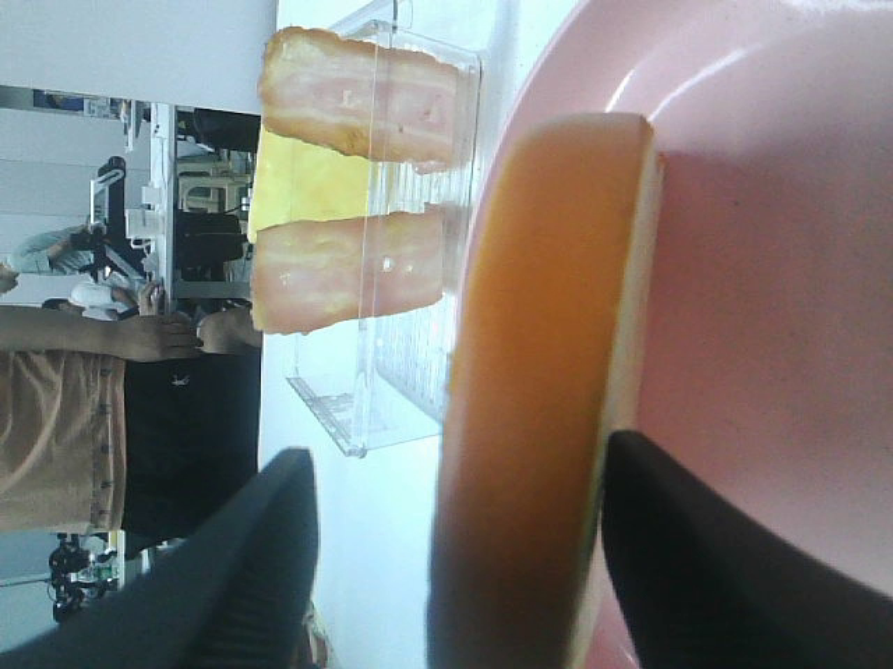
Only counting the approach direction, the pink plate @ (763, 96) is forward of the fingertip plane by 71 mm.
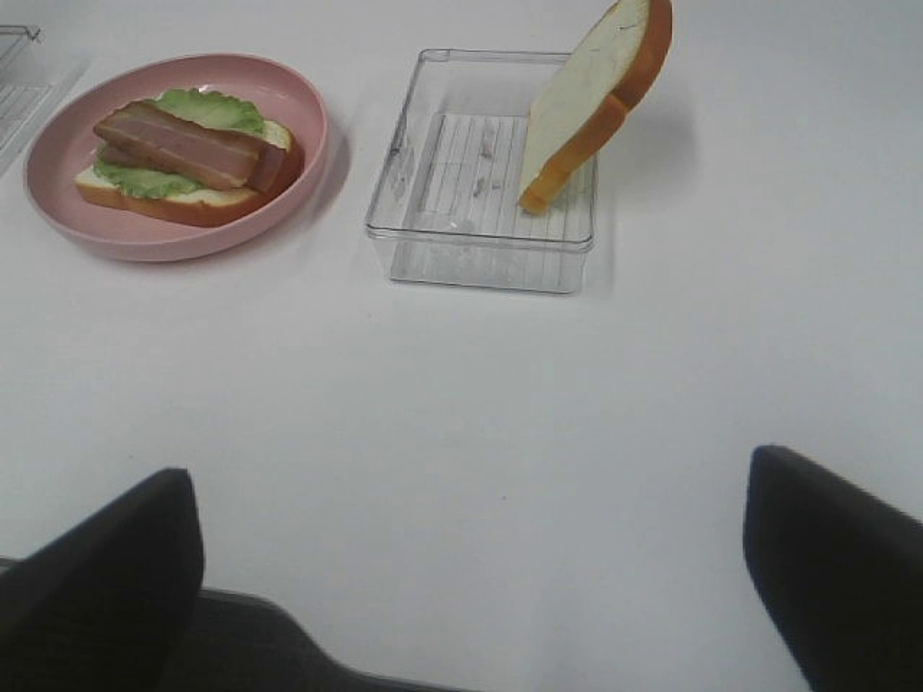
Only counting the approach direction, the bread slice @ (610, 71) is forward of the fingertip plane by 333 mm.
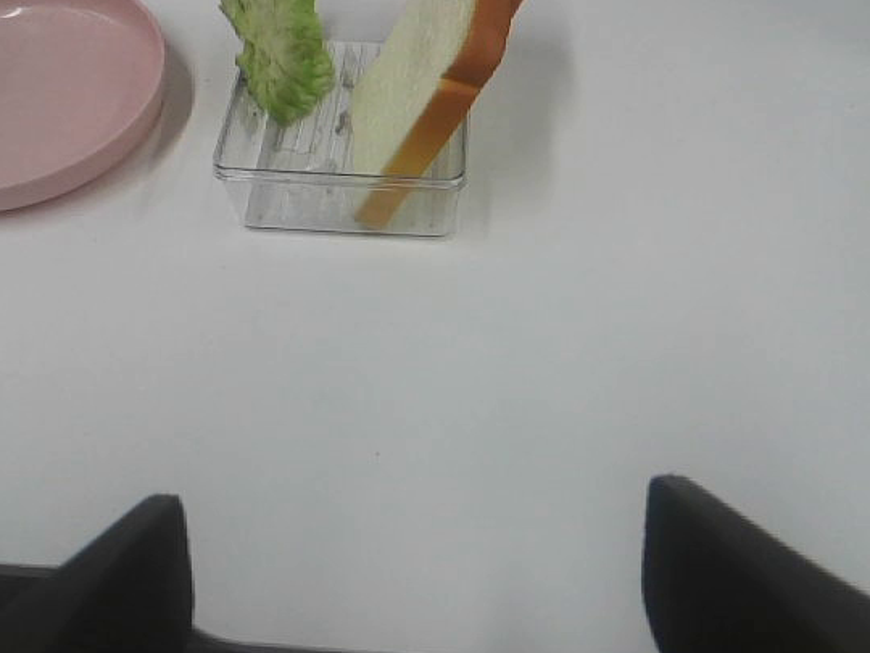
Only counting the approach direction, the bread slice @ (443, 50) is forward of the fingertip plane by 305 mm.
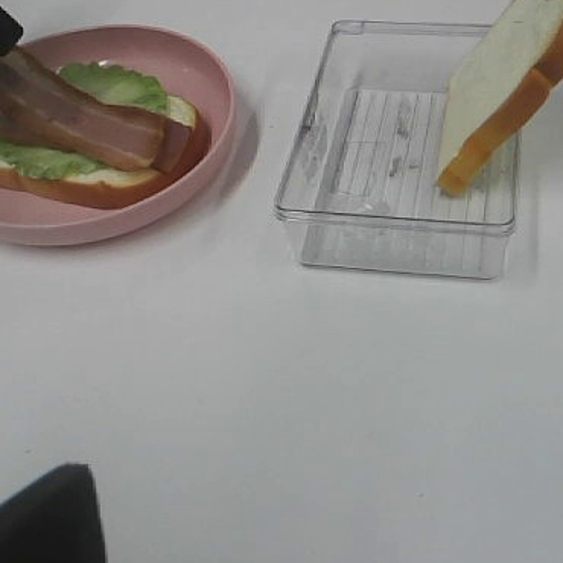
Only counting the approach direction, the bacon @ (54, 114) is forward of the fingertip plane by 393 mm.
